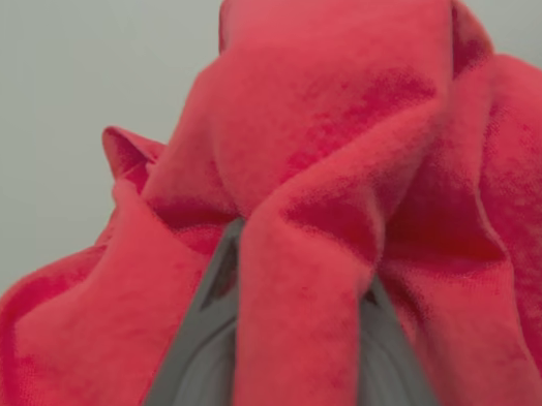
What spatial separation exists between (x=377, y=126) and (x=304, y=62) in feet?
0.05

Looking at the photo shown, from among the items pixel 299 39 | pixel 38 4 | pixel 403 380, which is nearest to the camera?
pixel 403 380

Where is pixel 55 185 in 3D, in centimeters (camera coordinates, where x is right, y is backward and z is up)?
(-23.1, -55.7, 1.9)

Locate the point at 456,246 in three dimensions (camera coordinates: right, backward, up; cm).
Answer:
(3.2, -8.4, -0.7)

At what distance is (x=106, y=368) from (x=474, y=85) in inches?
3.28

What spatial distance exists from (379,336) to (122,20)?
0.55 m

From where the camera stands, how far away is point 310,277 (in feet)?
0.22

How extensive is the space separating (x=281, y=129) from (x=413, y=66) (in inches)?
0.91

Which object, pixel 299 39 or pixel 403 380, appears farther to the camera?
pixel 299 39

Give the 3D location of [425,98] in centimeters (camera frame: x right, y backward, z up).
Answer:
(2.5, -7.9, 1.7)

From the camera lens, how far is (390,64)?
79 mm

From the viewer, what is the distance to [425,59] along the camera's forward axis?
0.08 m

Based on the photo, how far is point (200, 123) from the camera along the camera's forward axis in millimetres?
94

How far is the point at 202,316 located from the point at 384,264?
0.104ft

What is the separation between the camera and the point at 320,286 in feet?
0.22

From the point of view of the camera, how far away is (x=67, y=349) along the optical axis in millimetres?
95

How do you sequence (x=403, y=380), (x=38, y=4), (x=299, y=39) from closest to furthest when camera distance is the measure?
(x=403, y=380)
(x=299, y=39)
(x=38, y=4)

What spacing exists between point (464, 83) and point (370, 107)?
0.073 ft

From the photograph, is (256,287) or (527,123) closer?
(256,287)

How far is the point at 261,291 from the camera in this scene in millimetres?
69

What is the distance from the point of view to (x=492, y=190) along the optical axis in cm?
8.6

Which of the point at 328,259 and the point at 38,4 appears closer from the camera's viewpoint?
the point at 328,259

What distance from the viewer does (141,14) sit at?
1.806 feet
